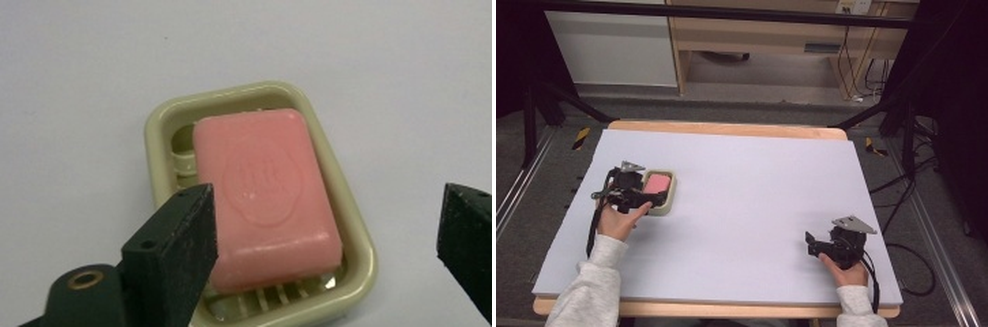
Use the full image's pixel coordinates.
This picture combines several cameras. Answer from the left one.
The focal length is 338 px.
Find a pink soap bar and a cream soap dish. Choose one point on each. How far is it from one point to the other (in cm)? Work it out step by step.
Pink soap bar: at (269, 193), depth: about 13.8 cm
Cream soap dish: at (354, 288), depth: about 13.4 cm
Difference across the image: about 5.1 cm
Depth difference = 13.8 - 13.4 = 0.4 cm
Total distance = sqrt(difference across the image^2 + depth difference^2) = sqrt(5.1^2 + 0.4^2) = 5.1 cm
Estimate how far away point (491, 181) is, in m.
0.201
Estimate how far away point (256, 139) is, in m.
0.151
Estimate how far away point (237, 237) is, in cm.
12.9
